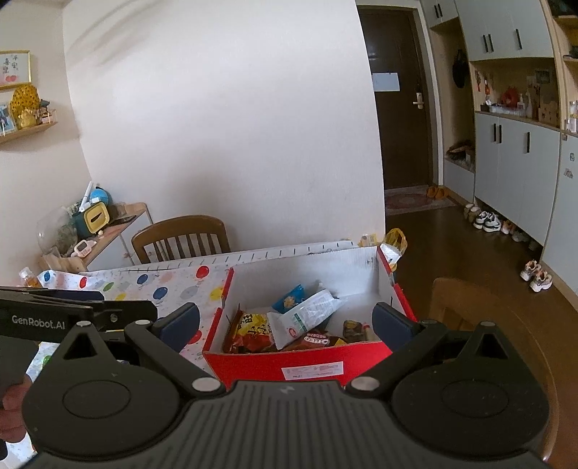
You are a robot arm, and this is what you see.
Q1. Give me the range from the camera to the surface at 290,163. Measure in feet. Return JSON.
A1. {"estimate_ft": 4.1}

Q2. Please tell me the depth of the surface at 113,246 as seen from the camera. Measure in feet. Return JSON.
A2. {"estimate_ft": 3.4}

Q3. Distance of the surface at 375,207 from the lens, in feet? Return JSON.
A3. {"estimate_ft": 4.4}

Q4. Give the depth of the surface at 465,120 relative to the camera. Measure in feet. Return JSON.
A4. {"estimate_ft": 7.3}

Q5. Which has the lower depth value, the surface at 415,216 or the surface at 283,230? Return JSON.
A5. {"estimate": "surface at 283,230"}

Q6. how far is it the surface at 283,230 to the surface at 290,163
Measure in feet. Return JSON.
A6. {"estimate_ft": 1.2}

Q7. For this image, determine the depth of the surface at 99,166. Measure in feet. Return JSON.
A7. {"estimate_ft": 4.1}

Q8. How far are the surface at 465,120 and the surface at 99,166 from each other, in feet? Return JSON.
A8. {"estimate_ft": 10.8}

